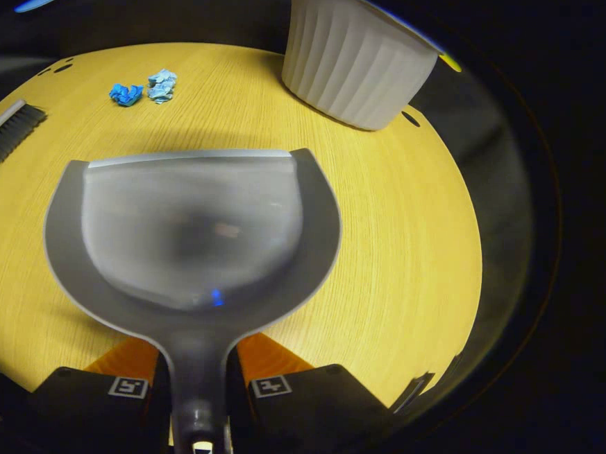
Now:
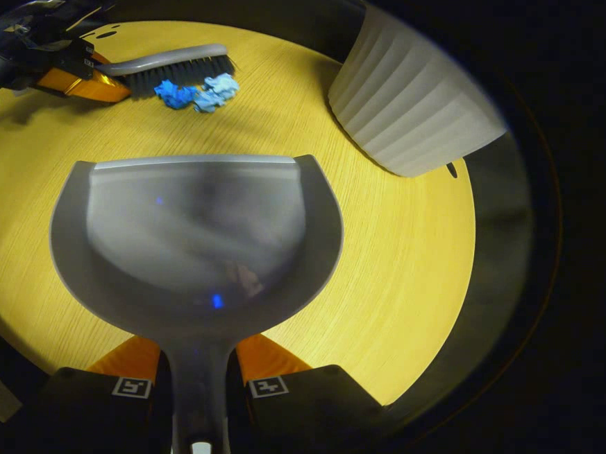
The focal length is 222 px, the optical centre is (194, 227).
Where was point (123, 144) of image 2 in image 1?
[105, 152]
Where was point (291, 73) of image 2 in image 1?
[244, 69]
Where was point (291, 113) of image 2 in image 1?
[256, 99]
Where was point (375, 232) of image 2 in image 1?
[375, 182]
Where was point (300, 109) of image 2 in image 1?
[263, 96]
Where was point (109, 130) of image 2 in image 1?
[88, 143]
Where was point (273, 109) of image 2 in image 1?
[239, 99]
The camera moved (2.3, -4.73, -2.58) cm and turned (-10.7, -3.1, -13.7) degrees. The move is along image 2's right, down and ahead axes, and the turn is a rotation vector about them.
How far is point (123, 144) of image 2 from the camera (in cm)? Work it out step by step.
Match in image 1: (105, 152)
Lens distortion: too large to triangulate
Depth ≈ 22.8 cm
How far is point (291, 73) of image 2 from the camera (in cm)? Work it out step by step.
Match in image 1: (244, 69)
Lens distortion: too large to triangulate
Depth ≈ 24.8 cm
